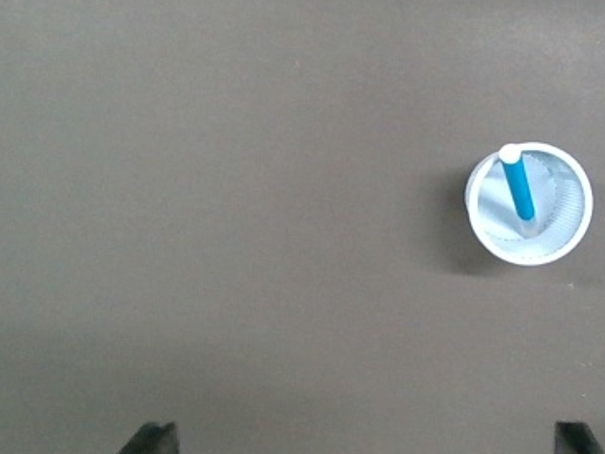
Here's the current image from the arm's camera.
Which of the two, the blue marker seen at (519, 184) or the surface at (407, 400), is further from the camera? Return JSON.
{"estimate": "surface at (407, 400)"}

Where along the depth axis is the surface at (204, 349), counting from the camera (cm)? Return JSON.
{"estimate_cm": 59.9}

What distance separates the surface at (73, 10) from the camera (cm)? Return JSON.
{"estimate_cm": 58.3}

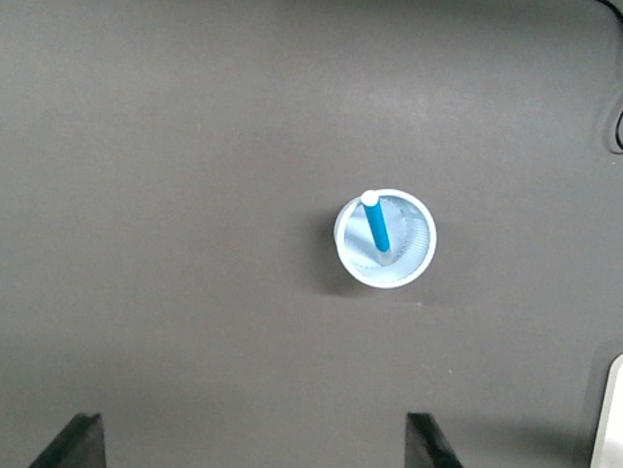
Which of the two, the blue marker seen at (377, 224) or the surface at (586, 462), is further from the camera? Return JSON.
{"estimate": "surface at (586, 462)"}

Where along the depth axis is the surface at (389, 331), counting from the camera (cm)? Return JSON.
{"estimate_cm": 57.4}

What distance separates the surface at (328, 72) from the camera (cm)? Return JSON.
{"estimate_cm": 55.3}

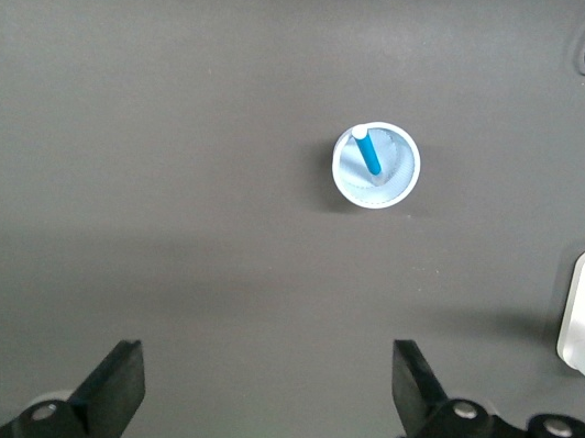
Which of the two, the surface at (565, 166) or the blue marker seen at (367, 148), is further from the camera? Return JSON.
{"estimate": "surface at (565, 166)"}

Where along the depth axis is the surface at (311, 436), counting from the camera (cm)? Return JSON.
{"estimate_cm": 63.1}

What distance separates the surface at (390, 352) from the camera (cm)? Return JSON.
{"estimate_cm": 59.5}

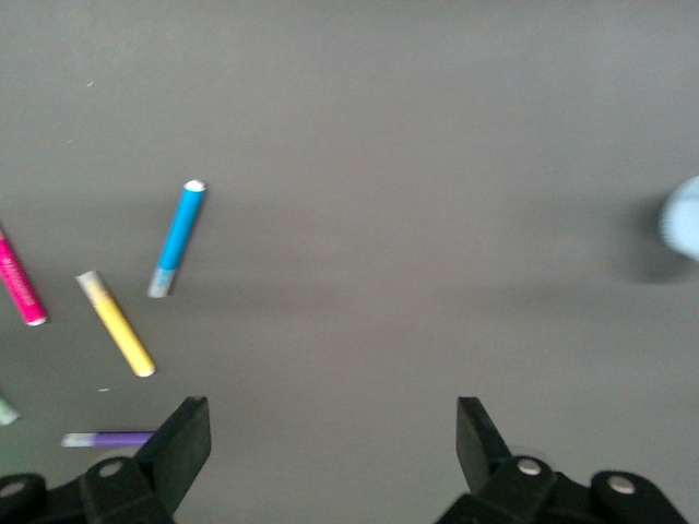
Which of the two, the surface at (605, 103) or the surface at (225, 452), is further from the camera? Return JSON.
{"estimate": "surface at (225, 452)"}

Where along the depth axis is the blue marker seen at (178, 238), counting from the camera (cm)? Return JSON.
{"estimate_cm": 41.2}

What distance separates the surface at (64, 340) from the camera (cm)? Return JSON.
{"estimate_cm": 47.1}

